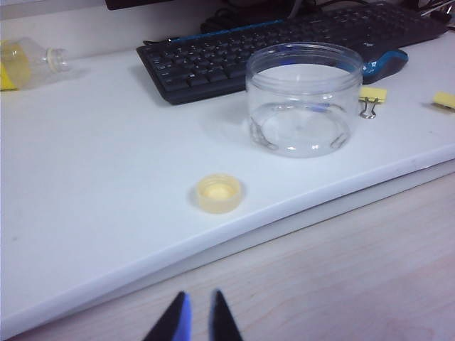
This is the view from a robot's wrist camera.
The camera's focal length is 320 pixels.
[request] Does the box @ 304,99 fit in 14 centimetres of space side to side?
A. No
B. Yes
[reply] B. Yes
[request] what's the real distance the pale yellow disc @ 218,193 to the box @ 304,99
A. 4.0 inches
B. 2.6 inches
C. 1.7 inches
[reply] A. 4.0 inches
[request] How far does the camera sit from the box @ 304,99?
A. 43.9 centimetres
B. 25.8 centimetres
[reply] B. 25.8 centimetres
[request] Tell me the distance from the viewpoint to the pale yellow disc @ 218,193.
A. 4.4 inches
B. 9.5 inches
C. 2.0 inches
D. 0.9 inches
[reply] B. 9.5 inches
